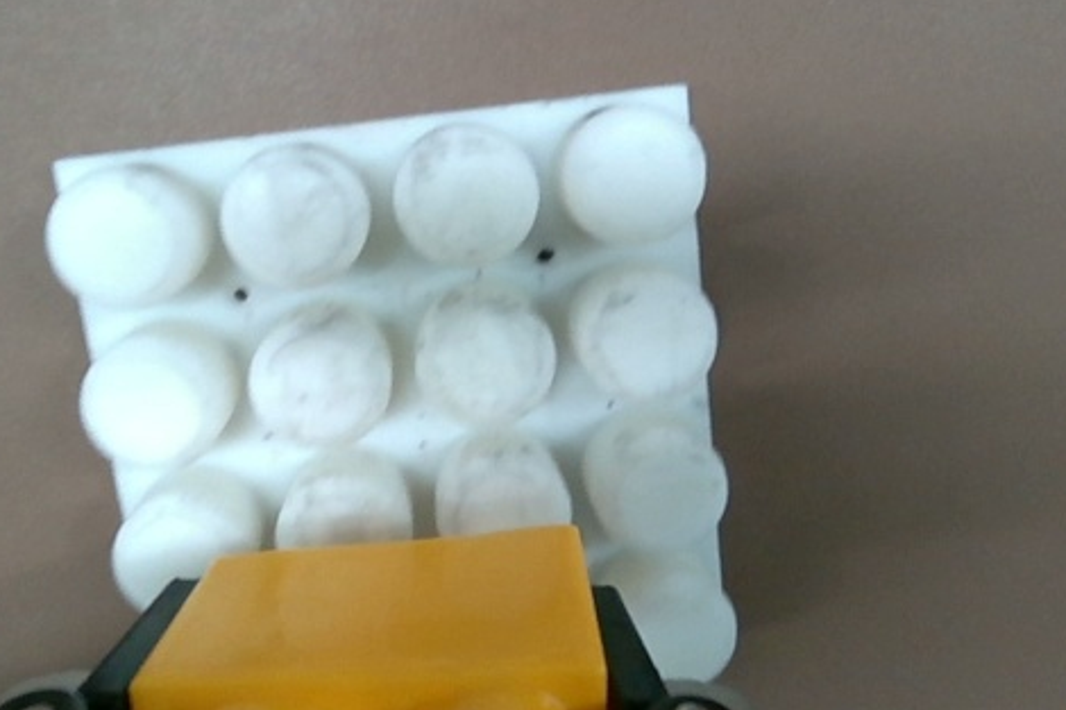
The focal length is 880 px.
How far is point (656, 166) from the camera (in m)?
0.163
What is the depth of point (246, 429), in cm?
18.1
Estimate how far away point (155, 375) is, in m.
0.165
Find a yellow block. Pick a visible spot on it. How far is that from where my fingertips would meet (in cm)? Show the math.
Where the fingertips would meet: pixel (394, 619), depth ~ 16.4 cm
Yellow block: pixel (386, 654), depth ~ 11.8 cm
Ahead = object depth - fingertip depth = 11.8 - 16.4 = -4.6 cm
Right of the fingertips ~ 0.2 cm
Down from the fingertips ~ -1.3 cm
Straight-line distance = sqrt(ahead**2 + right**2 + down**2) = sqrt((-4.6)**2 + 0.2**2 + (-1.3)**2) = 4.8 cm
